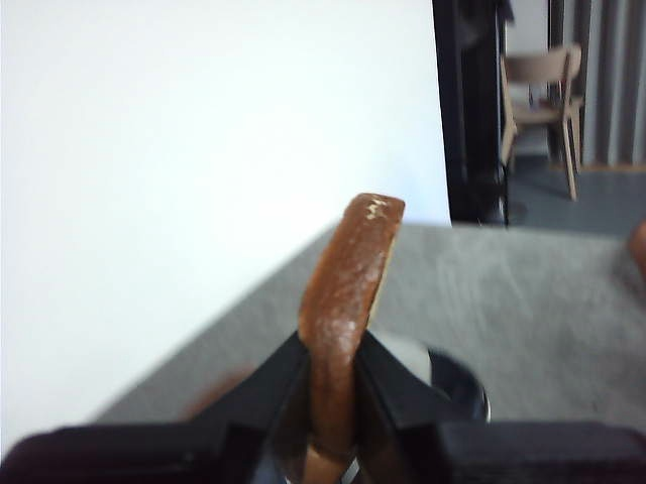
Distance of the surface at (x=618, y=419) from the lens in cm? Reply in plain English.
The distance between the camera and the surface at (x=618, y=419) comes out to 45.1cm.
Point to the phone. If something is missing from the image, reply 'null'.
null
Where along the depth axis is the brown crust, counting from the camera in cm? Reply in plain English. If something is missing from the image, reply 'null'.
Relative to the camera, the brown crust sits at a depth of 10.9cm.
